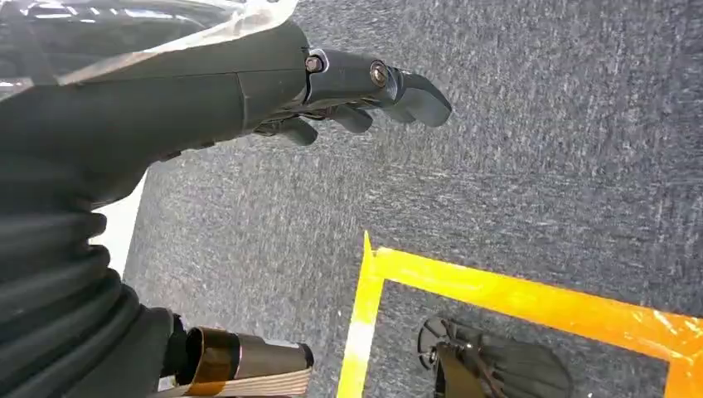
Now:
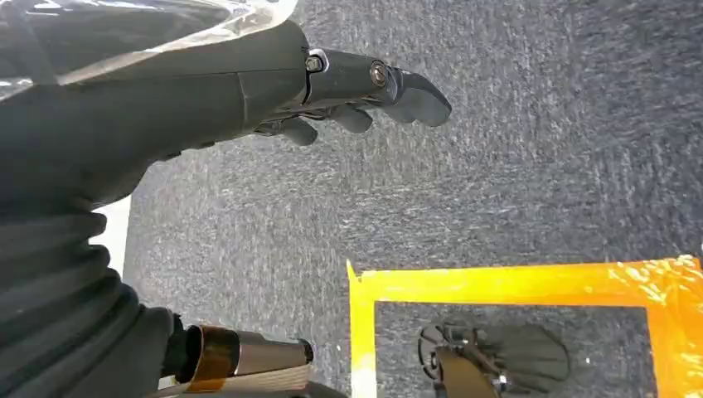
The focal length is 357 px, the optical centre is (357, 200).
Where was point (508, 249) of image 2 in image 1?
[537, 264]
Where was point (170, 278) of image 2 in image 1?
[188, 203]
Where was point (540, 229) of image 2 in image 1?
[578, 252]
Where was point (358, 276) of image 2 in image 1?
[374, 250]
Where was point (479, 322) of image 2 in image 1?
[486, 327]
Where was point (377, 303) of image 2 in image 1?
[387, 282]
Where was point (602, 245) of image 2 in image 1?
[641, 287]
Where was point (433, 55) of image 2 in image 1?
[508, 33]
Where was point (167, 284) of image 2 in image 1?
[184, 208]
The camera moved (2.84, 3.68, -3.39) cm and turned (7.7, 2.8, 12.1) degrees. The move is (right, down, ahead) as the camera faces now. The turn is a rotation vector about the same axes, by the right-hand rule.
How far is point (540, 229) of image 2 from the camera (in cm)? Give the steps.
Same point in image 1: (578, 252)
Lens distortion: small
With the camera's turn undone = (578, 252) rotated by (-7.7, -2.8, -12.1) degrees = (570, 254)
Parallax in x = 570 − 540 = 30 px
Pixels from centre = 570 − 357 = 213 px
Depth = (focal length × move right − pixels from centre × move ahead) / parallax = (357 × 2.84 − 213 × (-3.39)) / 30 = (1013.88 − (-722.07)) / 30 = 1735.95 / 30 = 57.9 cm
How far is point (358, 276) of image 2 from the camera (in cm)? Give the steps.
Same point in image 1: (374, 250)
Lens distortion: small
With the camera's turn undone = (374, 250) rotated by (-7.7, -2.8, -12.1) degrees = (372, 297)
Parallax in y = 297 − 276 = 21 px
Pixels from centre = 297 − 200 = 97 px
Depth = (focal length × move down − pixels from centre × move ahead) / parallax = (357 × 3.68 − 97 × (-3.39)) / 21 = (1313.76 − (-328.83)) / 21 = 1642.59 / 21 = 78.2 cm
